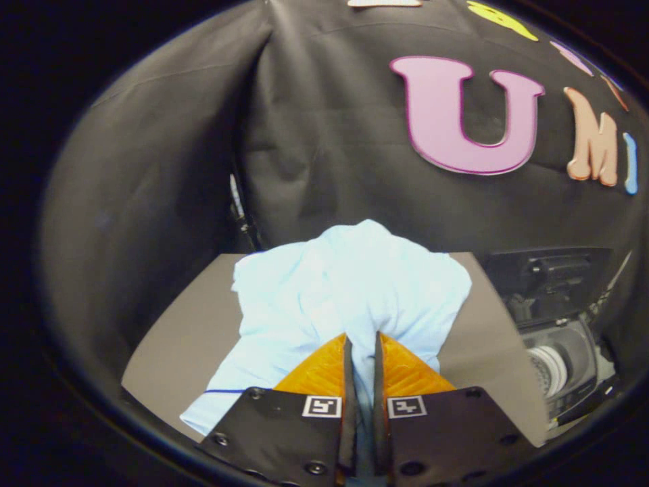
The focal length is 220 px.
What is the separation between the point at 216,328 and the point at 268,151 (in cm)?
37.7

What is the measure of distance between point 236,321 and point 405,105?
45.9 centimetres

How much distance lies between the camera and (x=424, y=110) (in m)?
0.311

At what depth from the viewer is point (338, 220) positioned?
0.489 metres

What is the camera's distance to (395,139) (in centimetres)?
36.6

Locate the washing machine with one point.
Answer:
(564, 366)

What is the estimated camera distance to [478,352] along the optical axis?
11.6 centimetres

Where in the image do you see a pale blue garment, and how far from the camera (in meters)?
[338,291], 0.175 meters

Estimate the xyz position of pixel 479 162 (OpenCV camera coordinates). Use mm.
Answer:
(297, -193, 334)

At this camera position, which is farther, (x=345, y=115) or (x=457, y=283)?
(x=345, y=115)

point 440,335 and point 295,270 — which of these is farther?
point 295,270

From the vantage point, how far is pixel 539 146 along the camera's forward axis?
24.9cm

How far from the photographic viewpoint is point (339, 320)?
0.153 m

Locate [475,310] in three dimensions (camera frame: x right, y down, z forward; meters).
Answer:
(0.134, 0.070, 0.158)

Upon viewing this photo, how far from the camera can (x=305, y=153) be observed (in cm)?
40.9

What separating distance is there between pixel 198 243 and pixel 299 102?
1.104ft

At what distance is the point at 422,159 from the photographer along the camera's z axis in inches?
14.78

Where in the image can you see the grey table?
(183, 324)

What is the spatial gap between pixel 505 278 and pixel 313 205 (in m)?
0.398

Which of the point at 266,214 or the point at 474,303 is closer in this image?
the point at 474,303
